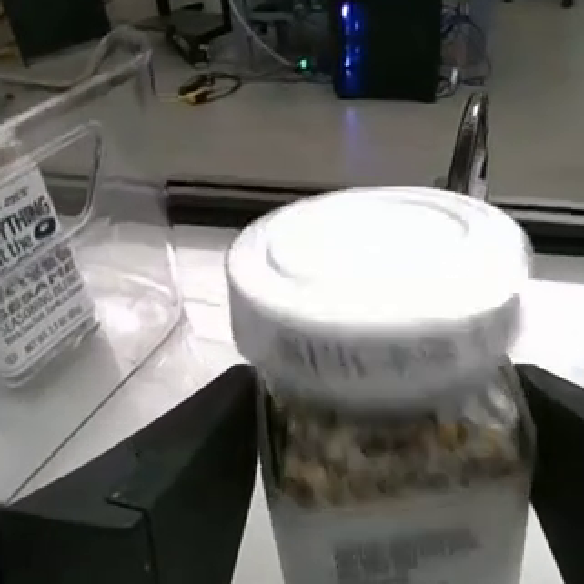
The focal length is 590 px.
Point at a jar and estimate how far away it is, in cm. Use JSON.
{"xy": [379, 273], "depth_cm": 8.4}
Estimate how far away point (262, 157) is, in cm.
218.5
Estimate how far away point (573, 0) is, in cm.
346.5
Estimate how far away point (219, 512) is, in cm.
8.0
